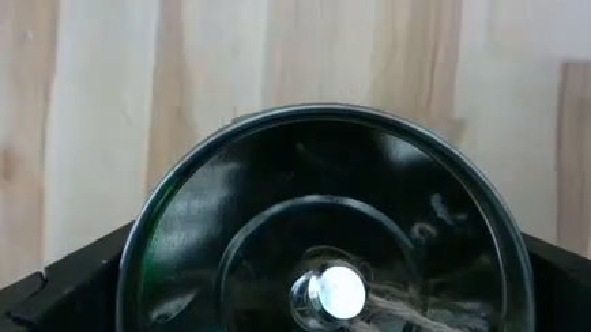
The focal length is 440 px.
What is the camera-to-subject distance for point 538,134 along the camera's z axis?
21.2 centimetres

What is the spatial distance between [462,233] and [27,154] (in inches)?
7.44

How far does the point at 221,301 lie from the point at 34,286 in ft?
0.121

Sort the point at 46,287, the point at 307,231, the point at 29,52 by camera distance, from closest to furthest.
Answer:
the point at 46,287, the point at 307,231, the point at 29,52

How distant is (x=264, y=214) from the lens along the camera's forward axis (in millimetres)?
96

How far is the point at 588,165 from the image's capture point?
21.2cm

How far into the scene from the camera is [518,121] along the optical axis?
211mm

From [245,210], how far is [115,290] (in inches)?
1.20

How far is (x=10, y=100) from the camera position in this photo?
0.196m

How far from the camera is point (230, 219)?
0.095 metres

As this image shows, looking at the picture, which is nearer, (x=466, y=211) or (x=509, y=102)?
(x=466, y=211)

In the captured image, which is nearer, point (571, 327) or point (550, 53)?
point (571, 327)

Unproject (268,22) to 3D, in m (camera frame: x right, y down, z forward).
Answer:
(-0.013, -0.067, 0.204)

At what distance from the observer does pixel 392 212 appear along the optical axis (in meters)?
0.099

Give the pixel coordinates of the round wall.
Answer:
(134,285)

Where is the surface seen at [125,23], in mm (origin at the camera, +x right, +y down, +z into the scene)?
(-79, -66, 200)

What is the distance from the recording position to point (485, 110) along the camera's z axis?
0.211 meters

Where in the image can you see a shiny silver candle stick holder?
[327, 270]

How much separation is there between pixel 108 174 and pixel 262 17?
10.2cm
